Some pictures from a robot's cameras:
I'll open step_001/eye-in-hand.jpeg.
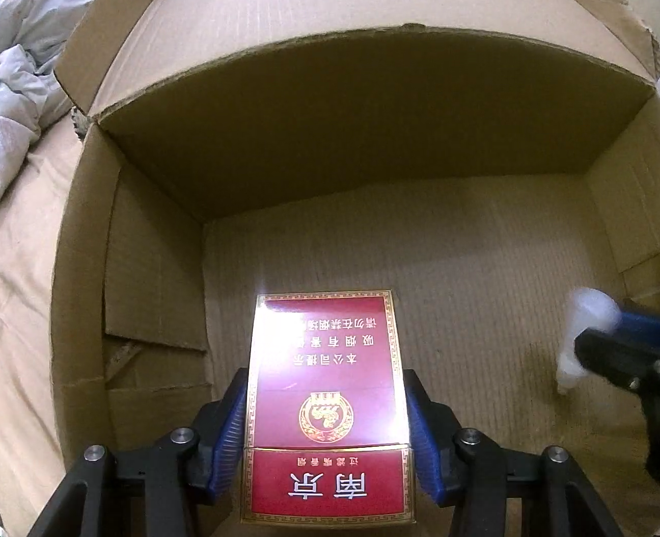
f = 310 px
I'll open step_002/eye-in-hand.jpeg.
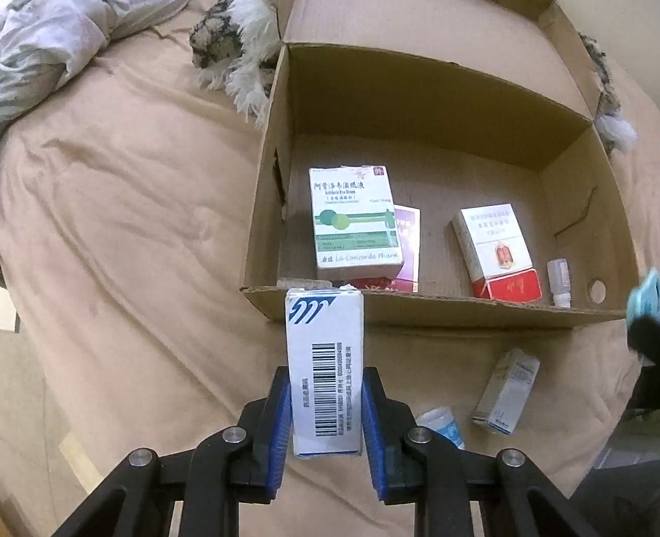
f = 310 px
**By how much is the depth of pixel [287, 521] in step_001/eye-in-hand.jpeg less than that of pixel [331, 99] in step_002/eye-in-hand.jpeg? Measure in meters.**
0.157 metres

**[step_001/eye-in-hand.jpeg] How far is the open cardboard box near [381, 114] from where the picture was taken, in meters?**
0.128 metres

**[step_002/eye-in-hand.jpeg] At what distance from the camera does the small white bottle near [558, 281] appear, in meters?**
0.228 metres

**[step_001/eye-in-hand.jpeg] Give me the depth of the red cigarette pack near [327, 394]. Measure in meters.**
0.094 metres

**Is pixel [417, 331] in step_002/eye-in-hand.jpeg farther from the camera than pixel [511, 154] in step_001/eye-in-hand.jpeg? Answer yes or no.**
yes

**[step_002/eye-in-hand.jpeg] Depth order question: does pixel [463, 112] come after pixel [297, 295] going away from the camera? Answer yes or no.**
yes

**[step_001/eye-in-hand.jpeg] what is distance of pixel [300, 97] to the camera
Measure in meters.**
0.114 metres

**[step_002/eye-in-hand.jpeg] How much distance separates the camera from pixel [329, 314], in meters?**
0.106 metres

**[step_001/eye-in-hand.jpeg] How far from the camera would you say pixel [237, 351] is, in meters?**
0.168 metres

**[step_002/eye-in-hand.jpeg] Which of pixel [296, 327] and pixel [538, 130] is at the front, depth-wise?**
pixel [296, 327]

